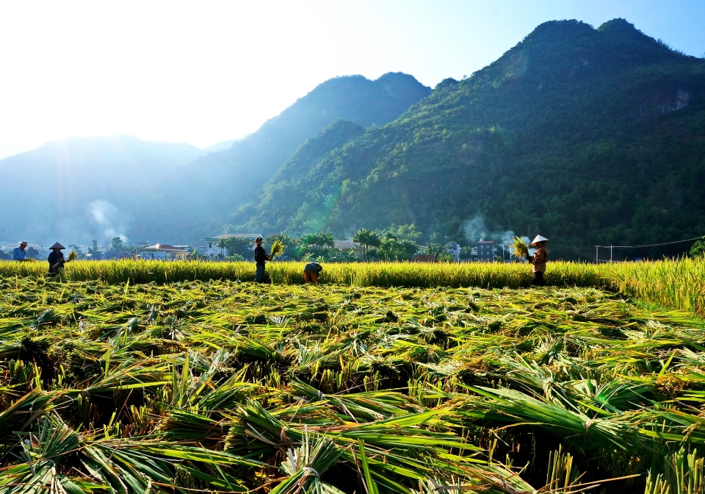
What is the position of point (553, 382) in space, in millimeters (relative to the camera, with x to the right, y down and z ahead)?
(700, 472, 1317)

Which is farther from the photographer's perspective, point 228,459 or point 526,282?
point 526,282

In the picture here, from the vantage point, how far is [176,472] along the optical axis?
0.89 meters

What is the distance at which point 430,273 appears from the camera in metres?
9.88

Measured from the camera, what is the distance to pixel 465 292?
5.59 meters

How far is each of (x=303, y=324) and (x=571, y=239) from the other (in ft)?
195

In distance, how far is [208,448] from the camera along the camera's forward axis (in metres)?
1.02

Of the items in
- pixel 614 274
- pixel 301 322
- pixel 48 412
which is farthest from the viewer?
pixel 614 274

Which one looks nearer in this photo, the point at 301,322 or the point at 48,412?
the point at 48,412

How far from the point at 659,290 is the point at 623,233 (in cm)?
5527

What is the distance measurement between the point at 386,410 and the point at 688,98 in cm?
10984

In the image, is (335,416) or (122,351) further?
(122,351)

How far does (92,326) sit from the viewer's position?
2348 mm

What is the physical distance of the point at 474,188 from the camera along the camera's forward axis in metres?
75.6

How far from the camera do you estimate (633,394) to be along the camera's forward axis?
1.26m

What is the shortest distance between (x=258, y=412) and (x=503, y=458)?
0.70m

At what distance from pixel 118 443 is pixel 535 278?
9157mm

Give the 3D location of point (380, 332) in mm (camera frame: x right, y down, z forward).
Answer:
(168, 522, 2305)

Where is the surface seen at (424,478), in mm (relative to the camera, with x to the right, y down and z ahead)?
(158, 509, 833)

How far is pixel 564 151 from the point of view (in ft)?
237

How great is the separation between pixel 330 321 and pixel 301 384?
1.33 m

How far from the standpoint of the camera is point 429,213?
78375 mm

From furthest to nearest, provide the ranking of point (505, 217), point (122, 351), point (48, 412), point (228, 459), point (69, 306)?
point (505, 217)
point (69, 306)
point (122, 351)
point (48, 412)
point (228, 459)
